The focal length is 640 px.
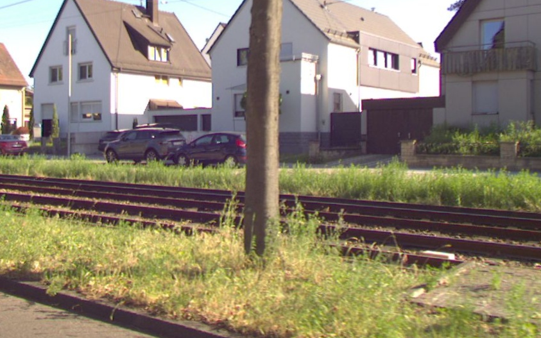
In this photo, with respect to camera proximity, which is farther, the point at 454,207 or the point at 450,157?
the point at 450,157

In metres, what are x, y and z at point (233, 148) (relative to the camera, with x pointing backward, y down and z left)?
(-25.22, -0.79, 1.47)

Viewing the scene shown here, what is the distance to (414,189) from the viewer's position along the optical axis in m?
14.1

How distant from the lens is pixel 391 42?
145ft

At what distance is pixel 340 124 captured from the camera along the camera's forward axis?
33.9 m

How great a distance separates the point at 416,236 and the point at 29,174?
585 inches

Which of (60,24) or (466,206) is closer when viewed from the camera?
(466,206)

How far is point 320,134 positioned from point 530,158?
1262 cm

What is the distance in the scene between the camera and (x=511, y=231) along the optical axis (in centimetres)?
1130

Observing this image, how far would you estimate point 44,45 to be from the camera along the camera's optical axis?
1846 inches

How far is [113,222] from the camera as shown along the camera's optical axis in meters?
11.7

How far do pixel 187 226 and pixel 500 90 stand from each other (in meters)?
20.8

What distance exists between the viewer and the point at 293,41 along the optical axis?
35.0m

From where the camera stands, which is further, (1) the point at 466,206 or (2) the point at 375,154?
(2) the point at 375,154

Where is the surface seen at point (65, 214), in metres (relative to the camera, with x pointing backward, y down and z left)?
(-12.75, 0.91, 4.18)

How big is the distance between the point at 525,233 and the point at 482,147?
14227 mm

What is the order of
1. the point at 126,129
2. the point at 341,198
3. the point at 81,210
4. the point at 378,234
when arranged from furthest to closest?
the point at 126,129
the point at 341,198
the point at 81,210
the point at 378,234

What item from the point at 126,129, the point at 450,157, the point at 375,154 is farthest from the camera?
the point at 126,129

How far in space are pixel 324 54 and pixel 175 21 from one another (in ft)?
79.2

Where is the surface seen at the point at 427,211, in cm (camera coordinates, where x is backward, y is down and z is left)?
(-1285, 77, -294)

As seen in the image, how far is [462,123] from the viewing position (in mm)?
29190

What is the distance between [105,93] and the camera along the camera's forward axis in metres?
43.5

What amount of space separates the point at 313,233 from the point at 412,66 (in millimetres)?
35468
